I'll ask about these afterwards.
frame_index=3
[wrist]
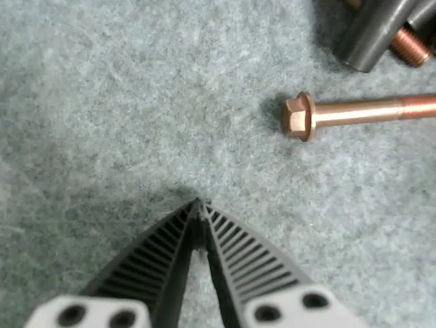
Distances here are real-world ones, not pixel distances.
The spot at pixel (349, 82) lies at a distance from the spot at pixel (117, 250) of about 0.123 meters.
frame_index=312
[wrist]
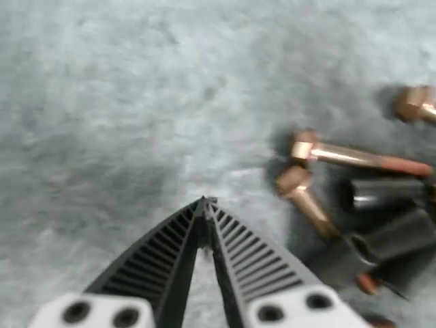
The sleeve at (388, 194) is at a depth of 0.146 meters.
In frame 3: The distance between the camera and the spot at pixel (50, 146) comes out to 0.138 meters.
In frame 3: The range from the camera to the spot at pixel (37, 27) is 0.140 meters.
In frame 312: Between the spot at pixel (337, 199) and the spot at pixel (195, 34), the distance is 0.113 meters.
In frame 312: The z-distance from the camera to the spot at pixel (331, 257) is 0.134 meters.
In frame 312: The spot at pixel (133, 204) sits 0.153 meters from the camera.
